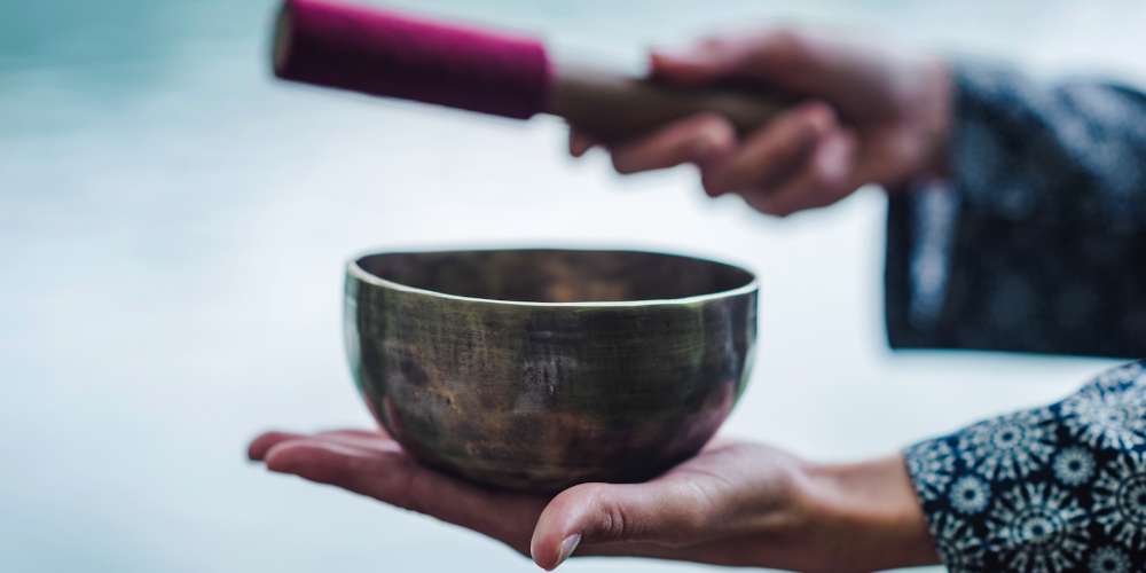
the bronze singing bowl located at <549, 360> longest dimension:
123 millimeters
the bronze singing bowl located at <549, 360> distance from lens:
282 millimeters
